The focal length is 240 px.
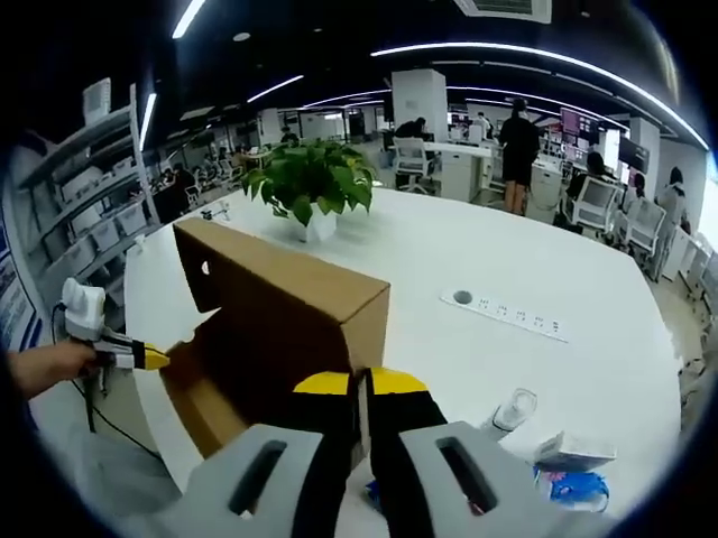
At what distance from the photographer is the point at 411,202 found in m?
0.929

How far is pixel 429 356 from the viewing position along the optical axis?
340 millimetres

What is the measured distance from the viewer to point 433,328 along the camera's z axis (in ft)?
1.275

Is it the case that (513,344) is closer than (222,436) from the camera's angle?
No

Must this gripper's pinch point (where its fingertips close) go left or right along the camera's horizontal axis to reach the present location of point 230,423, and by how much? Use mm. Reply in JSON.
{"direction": "left", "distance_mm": 200}

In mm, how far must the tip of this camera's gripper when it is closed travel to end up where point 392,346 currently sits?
255

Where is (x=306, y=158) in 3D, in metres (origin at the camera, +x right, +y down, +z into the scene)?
(-0.130, -0.261, 0.529)

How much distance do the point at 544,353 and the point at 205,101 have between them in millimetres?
6718

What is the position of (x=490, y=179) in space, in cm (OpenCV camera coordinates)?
(163.2, -105.9, 248.7)

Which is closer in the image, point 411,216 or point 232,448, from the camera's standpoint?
point 232,448

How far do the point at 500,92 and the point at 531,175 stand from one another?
4.367 m

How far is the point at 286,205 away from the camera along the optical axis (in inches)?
23.04

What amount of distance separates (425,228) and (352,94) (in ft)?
19.840

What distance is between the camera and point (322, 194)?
0.584 m

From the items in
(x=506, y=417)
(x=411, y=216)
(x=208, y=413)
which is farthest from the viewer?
(x=411, y=216)

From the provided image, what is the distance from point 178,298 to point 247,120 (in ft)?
21.700

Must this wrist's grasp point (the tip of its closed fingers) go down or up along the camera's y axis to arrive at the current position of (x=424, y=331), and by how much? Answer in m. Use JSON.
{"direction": "down", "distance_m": 0.060}

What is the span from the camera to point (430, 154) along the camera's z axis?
2891 mm

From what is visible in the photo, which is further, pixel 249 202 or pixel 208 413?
pixel 249 202

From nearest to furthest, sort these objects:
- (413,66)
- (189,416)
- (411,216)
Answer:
(189,416)
(411,216)
(413,66)

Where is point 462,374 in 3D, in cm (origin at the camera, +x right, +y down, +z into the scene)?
(15.4, 16.5, 30.3)

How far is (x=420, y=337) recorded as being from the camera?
375 mm

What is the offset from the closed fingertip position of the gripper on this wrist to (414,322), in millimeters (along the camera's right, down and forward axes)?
(87, 48, 279)

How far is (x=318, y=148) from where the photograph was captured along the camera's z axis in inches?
21.28

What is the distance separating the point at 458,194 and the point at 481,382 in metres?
2.962

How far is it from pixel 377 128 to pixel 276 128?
9.111 feet

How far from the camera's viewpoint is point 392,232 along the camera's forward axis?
710 millimetres
